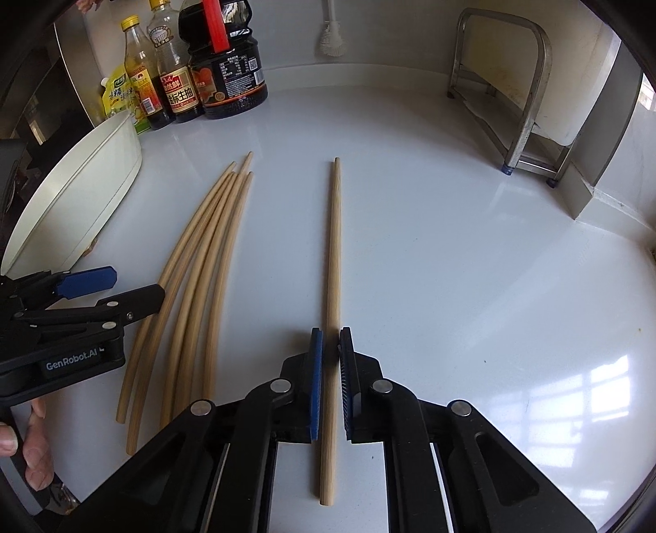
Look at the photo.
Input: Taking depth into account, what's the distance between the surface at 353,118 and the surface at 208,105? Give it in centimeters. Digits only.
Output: 20.7
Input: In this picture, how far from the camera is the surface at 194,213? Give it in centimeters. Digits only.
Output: 17.9
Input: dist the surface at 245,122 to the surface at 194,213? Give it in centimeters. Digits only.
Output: 16.6
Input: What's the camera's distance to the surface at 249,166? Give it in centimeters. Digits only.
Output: 20.8
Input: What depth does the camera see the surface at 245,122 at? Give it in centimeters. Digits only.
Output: 26.1
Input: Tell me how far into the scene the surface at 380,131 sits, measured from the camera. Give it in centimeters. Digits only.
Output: 22.6
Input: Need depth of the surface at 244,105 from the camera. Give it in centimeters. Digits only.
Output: 27.3
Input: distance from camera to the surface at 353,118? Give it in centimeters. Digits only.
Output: 24.3
